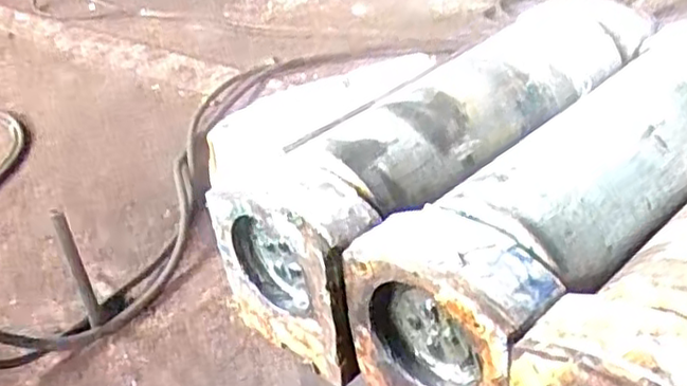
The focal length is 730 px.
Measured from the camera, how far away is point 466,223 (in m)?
0.549

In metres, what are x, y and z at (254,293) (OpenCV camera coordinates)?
(-0.084, 0.095, 0.685)

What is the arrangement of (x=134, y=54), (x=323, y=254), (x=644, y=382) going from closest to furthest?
(x=644, y=382) < (x=323, y=254) < (x=134, y=54)

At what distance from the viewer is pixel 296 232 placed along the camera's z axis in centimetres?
58.8

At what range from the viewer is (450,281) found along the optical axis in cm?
50.5

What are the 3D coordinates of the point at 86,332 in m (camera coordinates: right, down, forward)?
(-0.399, 0.217, 1.105)

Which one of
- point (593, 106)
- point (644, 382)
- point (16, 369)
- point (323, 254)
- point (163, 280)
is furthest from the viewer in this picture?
point (163, 280)

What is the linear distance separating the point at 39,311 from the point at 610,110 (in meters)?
0.944

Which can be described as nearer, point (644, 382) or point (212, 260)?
point (644, 382)

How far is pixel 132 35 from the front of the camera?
1.774m

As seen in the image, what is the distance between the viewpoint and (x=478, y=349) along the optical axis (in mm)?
510

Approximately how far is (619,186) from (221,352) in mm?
700

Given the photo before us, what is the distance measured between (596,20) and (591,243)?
35.9 centimetres

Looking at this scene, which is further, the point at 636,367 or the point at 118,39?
the point at 118,39

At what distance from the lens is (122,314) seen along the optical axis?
1.123 meters

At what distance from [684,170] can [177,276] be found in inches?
32.58

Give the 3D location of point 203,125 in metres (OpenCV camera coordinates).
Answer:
(-0.301, -0.145, 1.557)

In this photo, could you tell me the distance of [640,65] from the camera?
76.6cm

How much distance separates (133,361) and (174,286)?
0.507 feet

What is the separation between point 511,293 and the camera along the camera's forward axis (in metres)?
0.504

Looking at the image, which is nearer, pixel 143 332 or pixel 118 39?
pixel 143 332

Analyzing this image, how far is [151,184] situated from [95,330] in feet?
1.443

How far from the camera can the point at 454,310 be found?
1.661 ft
